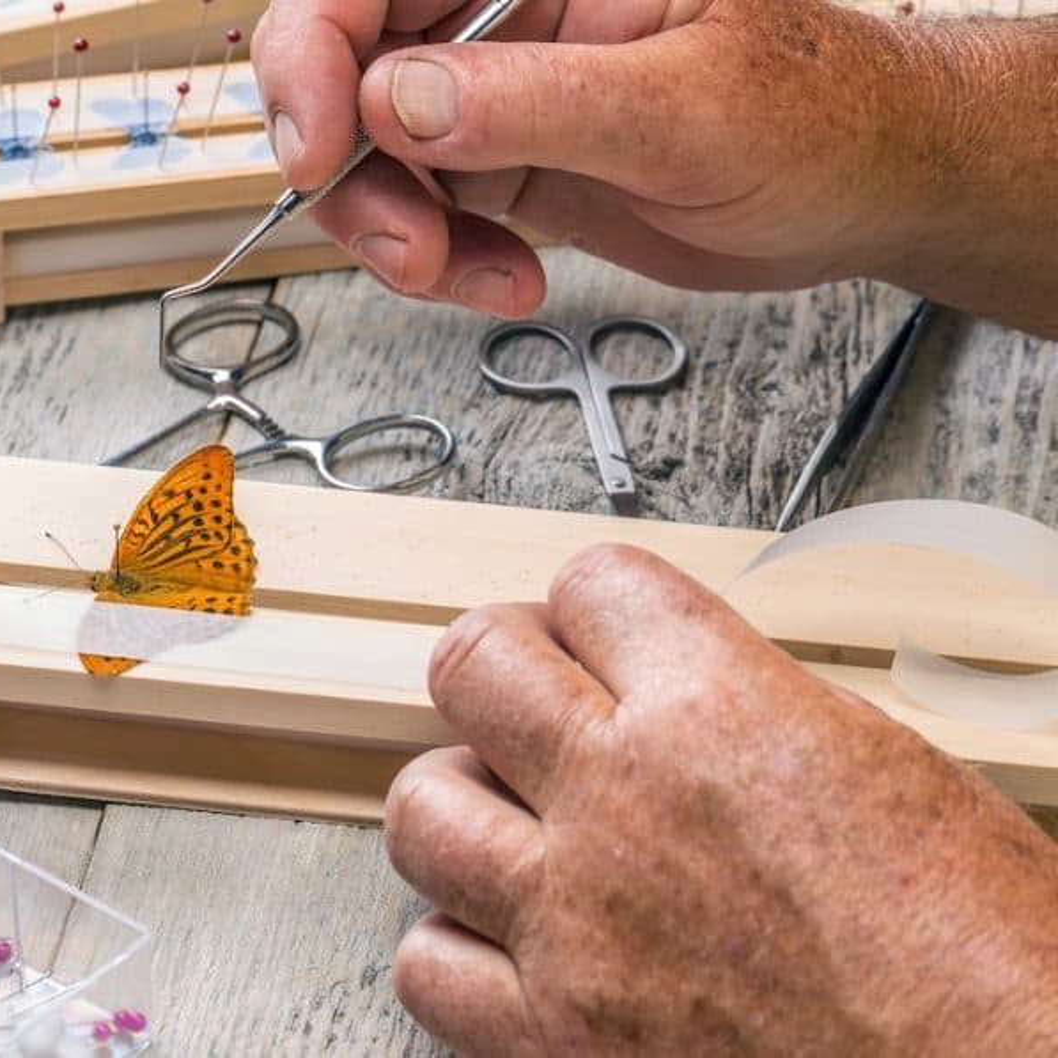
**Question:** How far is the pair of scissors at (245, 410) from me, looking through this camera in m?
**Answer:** Depth: 0.806 m.

